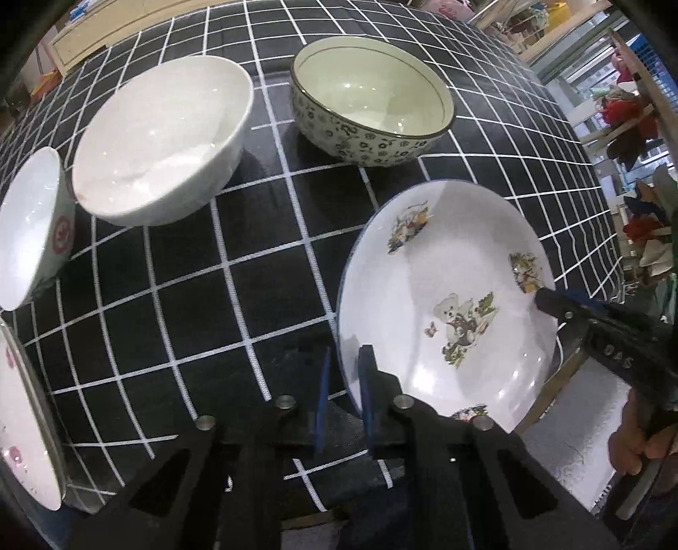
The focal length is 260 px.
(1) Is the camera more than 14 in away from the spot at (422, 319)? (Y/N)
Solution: N.
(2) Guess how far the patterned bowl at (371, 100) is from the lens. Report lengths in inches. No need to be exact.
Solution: 7
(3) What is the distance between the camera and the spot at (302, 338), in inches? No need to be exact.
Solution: 6
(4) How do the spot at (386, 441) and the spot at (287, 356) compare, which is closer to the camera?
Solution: spot at (386, 441)
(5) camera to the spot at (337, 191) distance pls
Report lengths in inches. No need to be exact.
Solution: 7
